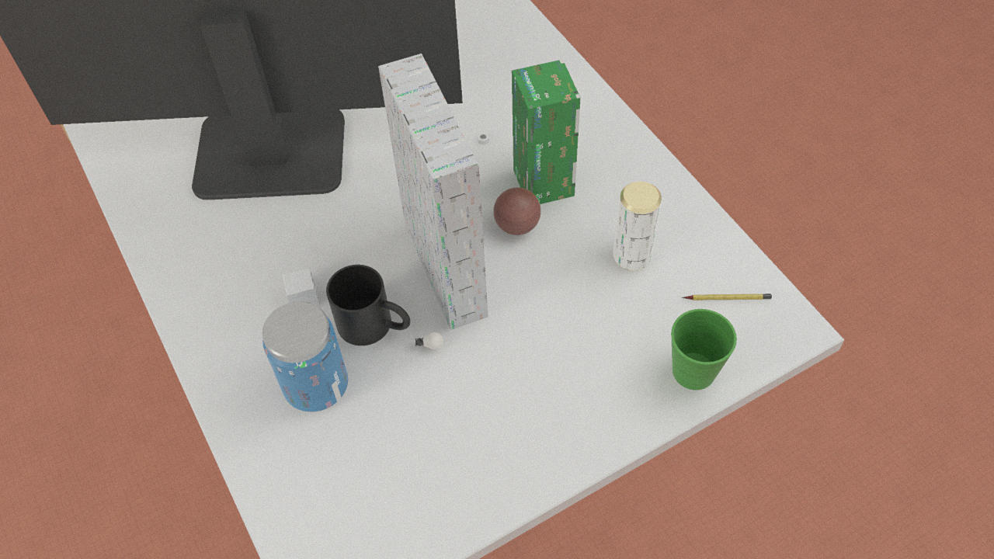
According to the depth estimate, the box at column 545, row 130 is 4 feet from the camera.
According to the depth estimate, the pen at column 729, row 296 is 4 feet from the camera.
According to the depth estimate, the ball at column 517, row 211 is 4 feet from the camera.
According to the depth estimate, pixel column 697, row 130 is 8 feet from the camera.
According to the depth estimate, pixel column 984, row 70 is 8 feet from the camera.
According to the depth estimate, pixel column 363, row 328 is 4 feet from the camera.
